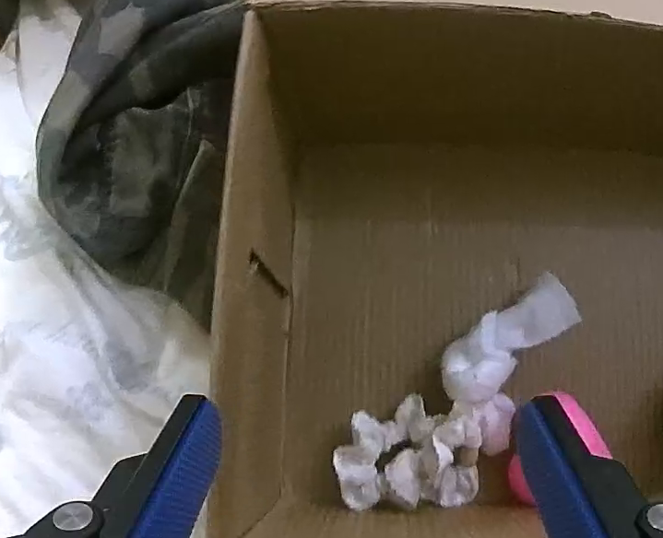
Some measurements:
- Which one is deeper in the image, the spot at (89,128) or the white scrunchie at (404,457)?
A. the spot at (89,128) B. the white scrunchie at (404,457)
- A.
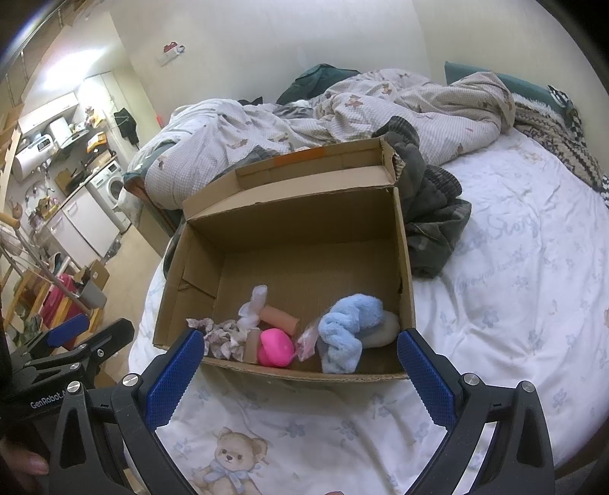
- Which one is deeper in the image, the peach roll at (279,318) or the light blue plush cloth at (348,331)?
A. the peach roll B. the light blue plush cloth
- A.
